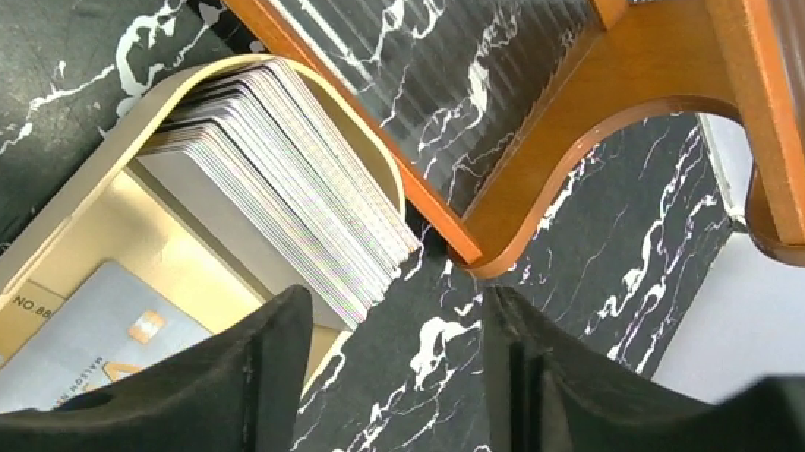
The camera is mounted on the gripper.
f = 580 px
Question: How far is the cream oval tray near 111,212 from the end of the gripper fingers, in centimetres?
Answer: Roughly 11.2 centimetres.

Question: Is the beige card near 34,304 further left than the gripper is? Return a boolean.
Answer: True

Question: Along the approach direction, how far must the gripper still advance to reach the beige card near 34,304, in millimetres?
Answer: Around 19 millimetres forward.

